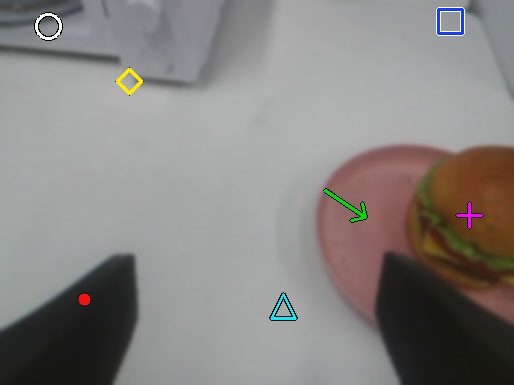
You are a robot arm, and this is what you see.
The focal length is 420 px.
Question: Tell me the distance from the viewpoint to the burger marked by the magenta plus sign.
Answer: About 12.0 in.

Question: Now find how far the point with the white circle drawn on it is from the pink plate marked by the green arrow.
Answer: Best guess: 16.4 in.

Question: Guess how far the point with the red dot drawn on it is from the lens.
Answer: Looks like 3.5 in.

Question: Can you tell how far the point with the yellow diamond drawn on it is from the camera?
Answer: 21.3 in, roughly.

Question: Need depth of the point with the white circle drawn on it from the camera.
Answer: Looks like 18.9 in.

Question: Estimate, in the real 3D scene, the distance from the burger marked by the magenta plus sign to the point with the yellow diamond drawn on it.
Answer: It comes to 17.0 in.

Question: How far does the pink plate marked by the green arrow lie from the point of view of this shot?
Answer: Somewhere near 16.2 in.

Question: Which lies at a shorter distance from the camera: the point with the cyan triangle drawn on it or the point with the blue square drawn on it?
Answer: The point with the cyan triangle drawn on it is closer to the camera.

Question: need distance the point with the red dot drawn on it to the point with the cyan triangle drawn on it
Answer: 11.5 in or so.

